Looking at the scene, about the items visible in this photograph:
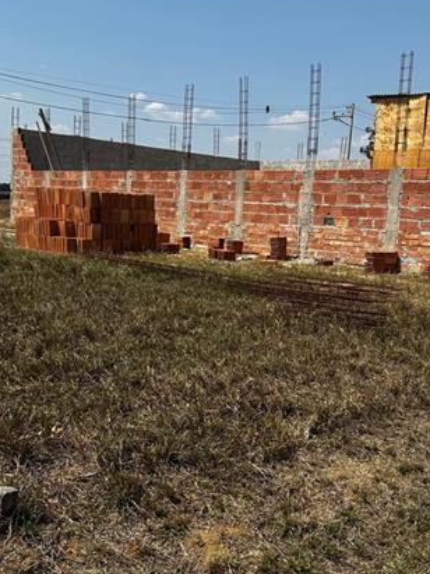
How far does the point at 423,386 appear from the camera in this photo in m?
4.12

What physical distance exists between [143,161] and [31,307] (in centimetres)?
2650

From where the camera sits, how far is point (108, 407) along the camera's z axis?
3.52 metres

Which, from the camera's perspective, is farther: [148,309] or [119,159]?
[119,159]

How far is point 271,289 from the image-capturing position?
802 centimetres

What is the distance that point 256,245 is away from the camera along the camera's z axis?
13788 mm

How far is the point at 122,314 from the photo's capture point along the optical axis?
5873 mm

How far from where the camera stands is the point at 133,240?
13.8 m

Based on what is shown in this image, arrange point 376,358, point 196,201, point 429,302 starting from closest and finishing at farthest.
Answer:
point 376,358
point 429,302
point 196,201

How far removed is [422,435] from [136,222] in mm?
11026

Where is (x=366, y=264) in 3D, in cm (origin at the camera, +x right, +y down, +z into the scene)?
(266, -39, 1119)

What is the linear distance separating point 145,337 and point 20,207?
62.3 feet

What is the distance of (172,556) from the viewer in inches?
93.3

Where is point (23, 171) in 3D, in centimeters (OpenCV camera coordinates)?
(-650, -390, 2285)

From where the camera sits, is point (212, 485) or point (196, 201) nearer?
point (212, 485)

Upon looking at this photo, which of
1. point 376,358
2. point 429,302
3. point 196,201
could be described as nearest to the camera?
point 376,358

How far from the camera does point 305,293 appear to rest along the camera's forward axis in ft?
25.6

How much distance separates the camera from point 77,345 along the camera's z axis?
15.2 ft

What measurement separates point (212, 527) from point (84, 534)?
51cm

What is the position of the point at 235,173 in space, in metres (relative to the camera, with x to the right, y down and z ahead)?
(0.46, -2.43, 14.18)

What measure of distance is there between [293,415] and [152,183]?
537 inches

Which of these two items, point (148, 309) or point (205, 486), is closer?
point (205, 486)

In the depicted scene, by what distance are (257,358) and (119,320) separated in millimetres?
1592
